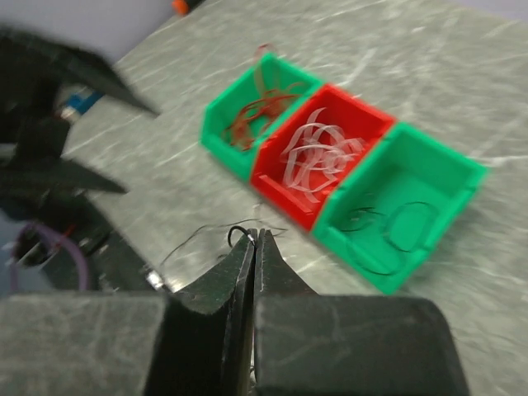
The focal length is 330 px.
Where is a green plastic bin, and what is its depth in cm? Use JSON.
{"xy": [385, 219], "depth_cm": 44.0}
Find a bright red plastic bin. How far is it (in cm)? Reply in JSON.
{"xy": [360, 120], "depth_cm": 45.8}
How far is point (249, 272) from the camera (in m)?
0.094
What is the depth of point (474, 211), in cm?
42.4
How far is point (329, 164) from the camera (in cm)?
48.2
